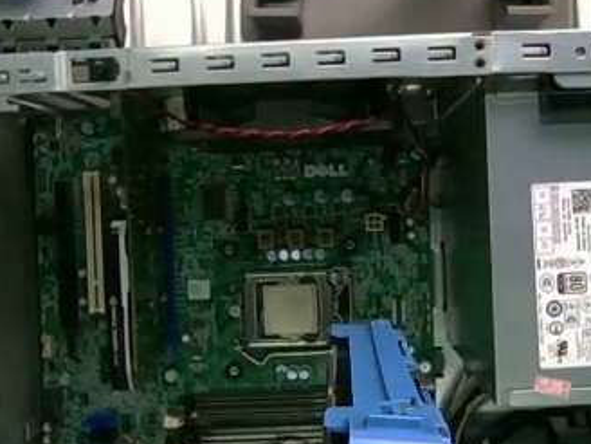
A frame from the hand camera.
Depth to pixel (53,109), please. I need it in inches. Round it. About 17 in.
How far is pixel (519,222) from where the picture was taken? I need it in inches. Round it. Maybe 12 in.
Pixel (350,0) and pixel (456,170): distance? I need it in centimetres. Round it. Around 14 cm.
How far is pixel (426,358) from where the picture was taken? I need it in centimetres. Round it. Its depth is about 44 cm.
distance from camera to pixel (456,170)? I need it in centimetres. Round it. Looks like 38 cm.
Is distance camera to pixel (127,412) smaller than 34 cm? Nope.
